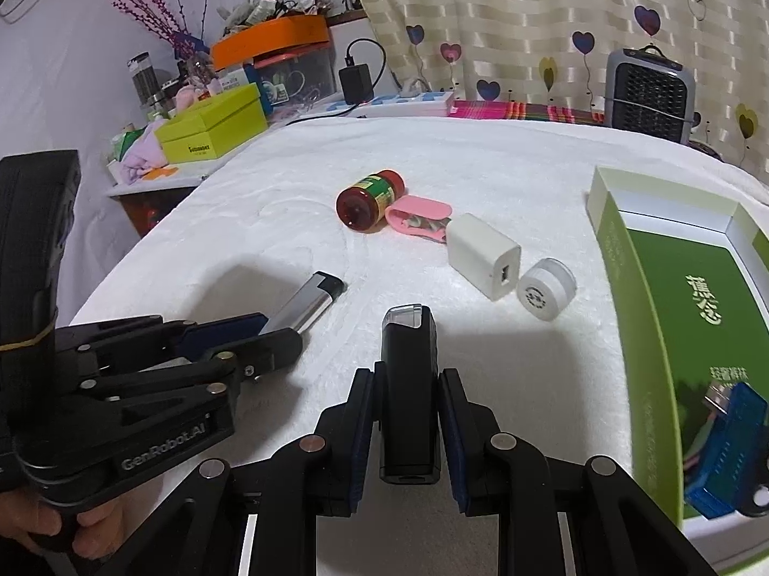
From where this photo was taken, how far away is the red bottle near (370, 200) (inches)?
The camera is 8.2 in from the red bottle near (370, 200).

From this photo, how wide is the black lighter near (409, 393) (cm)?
About 1.8 cm.

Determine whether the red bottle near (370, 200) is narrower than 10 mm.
No.

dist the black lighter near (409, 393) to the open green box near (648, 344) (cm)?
Looks like 9.9 cm.

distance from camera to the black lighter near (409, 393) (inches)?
4.2 in or so.

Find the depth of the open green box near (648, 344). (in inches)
It's 4.2 in away.

